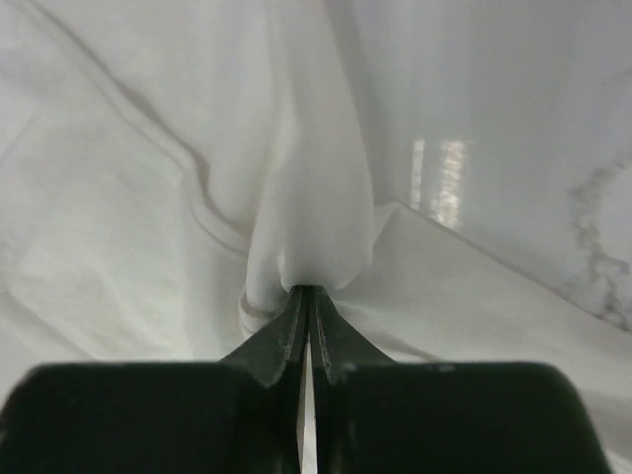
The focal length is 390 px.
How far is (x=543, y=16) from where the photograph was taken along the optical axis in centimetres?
11.0

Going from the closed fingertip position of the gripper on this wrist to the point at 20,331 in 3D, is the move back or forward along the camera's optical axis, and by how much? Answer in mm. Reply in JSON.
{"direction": "forward", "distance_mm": 33}

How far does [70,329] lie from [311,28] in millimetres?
166

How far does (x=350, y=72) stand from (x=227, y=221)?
0.069 metres

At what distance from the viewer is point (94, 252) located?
0.536ft

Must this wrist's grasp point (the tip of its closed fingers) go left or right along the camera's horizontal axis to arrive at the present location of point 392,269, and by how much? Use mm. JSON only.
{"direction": "right", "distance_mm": 31}

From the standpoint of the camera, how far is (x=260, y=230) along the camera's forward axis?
144mm

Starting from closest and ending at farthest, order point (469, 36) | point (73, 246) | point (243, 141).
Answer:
point (469, 36) < point (243, 141) < point (73, 246)

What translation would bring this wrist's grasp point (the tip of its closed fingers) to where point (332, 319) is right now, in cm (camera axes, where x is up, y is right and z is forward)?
(-0.1, 0.7, -4.4)

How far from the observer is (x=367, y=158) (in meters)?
0.130

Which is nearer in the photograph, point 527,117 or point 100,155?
point 527,117

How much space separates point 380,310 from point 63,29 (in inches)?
5.95

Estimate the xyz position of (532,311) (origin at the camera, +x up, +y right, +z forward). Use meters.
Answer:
(-0.027, 0.080, 0.140)

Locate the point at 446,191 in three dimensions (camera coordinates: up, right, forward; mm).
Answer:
(16, 45, 130)

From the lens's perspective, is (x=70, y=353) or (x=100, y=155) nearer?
(x=100, y=155)

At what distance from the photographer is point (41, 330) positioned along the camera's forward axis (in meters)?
0.180

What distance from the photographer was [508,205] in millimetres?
129

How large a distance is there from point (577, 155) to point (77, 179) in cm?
18.0

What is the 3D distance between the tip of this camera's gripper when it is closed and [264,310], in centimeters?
2.1

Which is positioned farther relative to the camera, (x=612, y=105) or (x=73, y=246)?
(x=73, y=246)

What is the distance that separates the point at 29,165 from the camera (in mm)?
151

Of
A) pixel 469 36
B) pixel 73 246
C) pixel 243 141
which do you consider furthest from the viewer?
pixel 73 246

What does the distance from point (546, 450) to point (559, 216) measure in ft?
0.395

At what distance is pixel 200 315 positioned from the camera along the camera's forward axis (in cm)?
16.5

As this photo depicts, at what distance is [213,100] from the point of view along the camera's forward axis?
13.4 centimetres

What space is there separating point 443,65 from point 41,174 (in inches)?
6.07

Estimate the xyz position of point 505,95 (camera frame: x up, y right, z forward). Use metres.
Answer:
(0.044, 0.059, 0.118)
